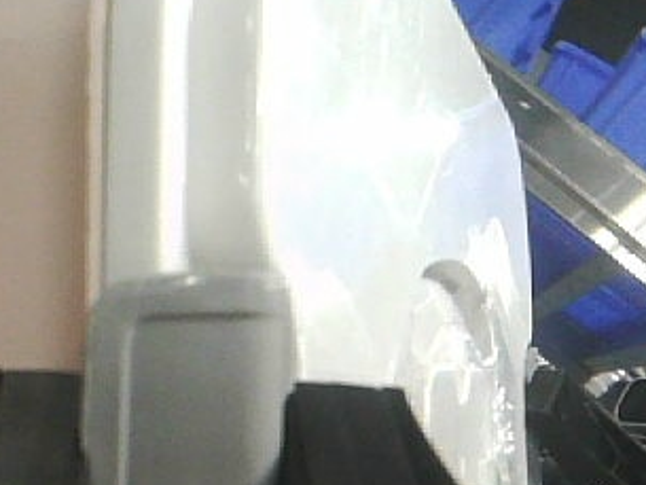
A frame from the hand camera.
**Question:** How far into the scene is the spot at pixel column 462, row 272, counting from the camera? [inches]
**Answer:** 8.7 in, roughly.

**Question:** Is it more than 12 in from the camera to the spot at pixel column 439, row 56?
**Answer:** no

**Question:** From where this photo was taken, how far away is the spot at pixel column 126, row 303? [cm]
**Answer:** 10.9 cm.

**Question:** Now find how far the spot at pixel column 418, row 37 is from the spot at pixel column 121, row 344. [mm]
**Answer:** They're about 116 mm apart.

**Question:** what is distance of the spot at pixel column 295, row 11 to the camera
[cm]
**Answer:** The spot at pixel column 295, row 11 sits about 13.3 cm away.

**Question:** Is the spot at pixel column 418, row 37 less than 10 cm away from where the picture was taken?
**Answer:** no

